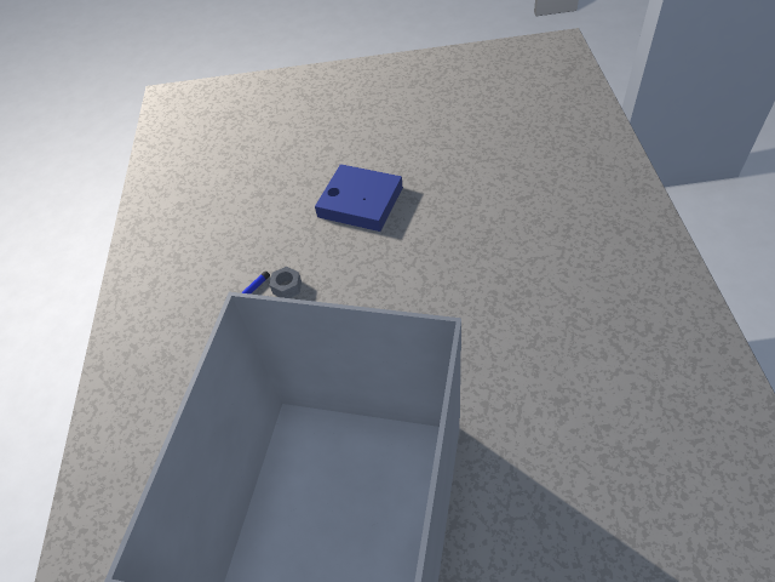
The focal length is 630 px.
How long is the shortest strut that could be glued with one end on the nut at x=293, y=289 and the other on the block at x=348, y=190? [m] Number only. 0.115
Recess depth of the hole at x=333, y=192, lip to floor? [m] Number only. 0.012
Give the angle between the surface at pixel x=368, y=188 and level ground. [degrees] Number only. 0
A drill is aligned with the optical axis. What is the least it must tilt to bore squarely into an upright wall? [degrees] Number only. 53
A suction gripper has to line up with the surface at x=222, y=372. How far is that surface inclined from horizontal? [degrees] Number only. 90
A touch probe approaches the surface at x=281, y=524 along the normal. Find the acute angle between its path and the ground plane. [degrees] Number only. 90
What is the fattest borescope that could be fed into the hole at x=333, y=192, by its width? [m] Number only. 0.019
